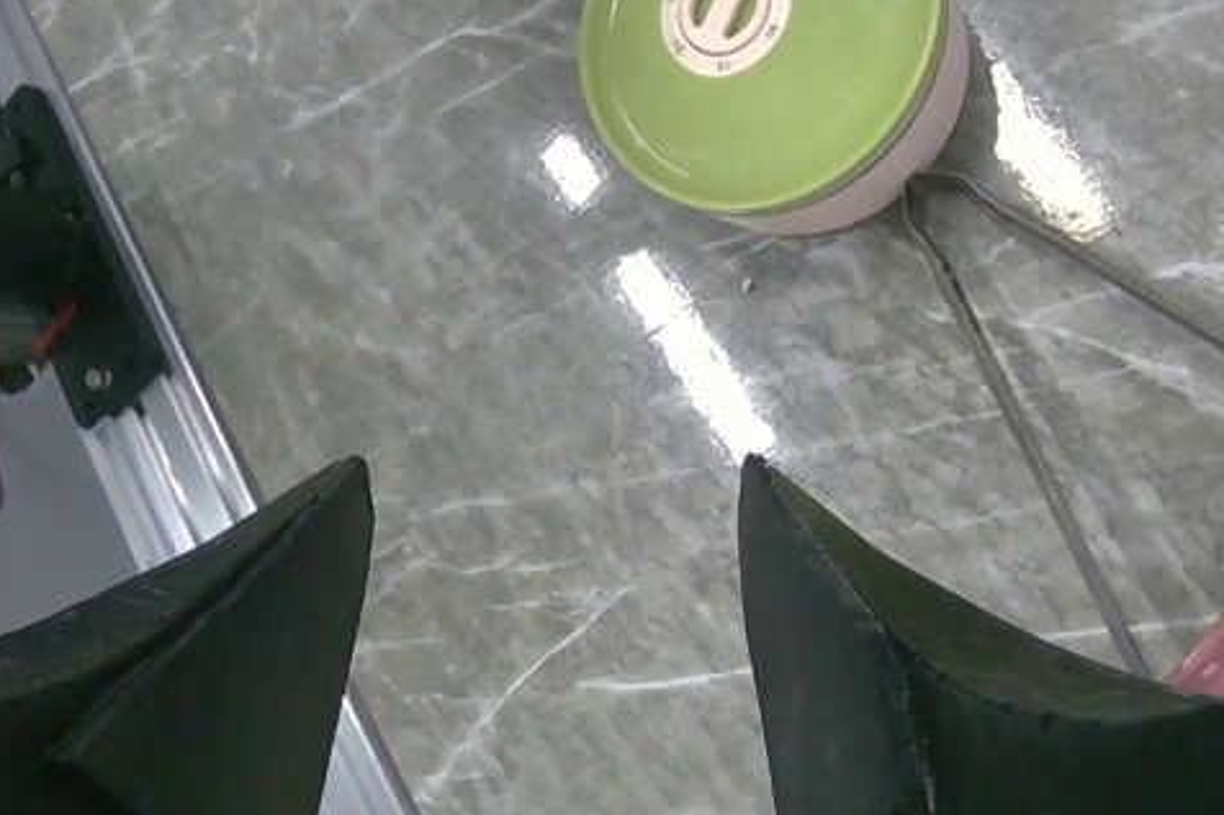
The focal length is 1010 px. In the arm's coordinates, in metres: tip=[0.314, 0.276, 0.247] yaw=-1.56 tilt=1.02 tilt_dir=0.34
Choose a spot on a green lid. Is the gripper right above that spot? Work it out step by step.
Green lid: at (762, 16)
Spot straight below the gripper: (888, 445)
Offset right in the image ≈ -0.020 m
Offset up in the image ≈ 0.131 m
Image right, in the arm's axes = (cos(yaw), sin(yaw)) = (cos(-1.56), sin(-1.56)) = (0.011, -1.000)
Image up, in the arm's axes = (-sin(yaw), cos(yaw)) = (1.000, 0.011)
Move = offset right × image right + offset up × image up = -0.020 × (0.011, -1.000) + 0.131 × (1.000, 0.011) = (0.131, 0.021) m
Goal = tip + move = (0.314, 0.276) + (0.131, 0.021) = (0.445, 0.297) m
Length of the move = √(0.131² + 0.021²) = 0.133 m
Lined up (within 0.02 m)? 0.133 ≥ 0.02, so no
